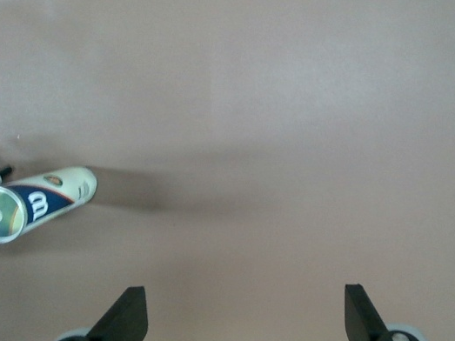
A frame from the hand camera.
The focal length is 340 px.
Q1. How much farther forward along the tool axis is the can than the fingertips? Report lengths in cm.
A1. 28.9

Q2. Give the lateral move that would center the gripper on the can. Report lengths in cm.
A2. left: 31.6

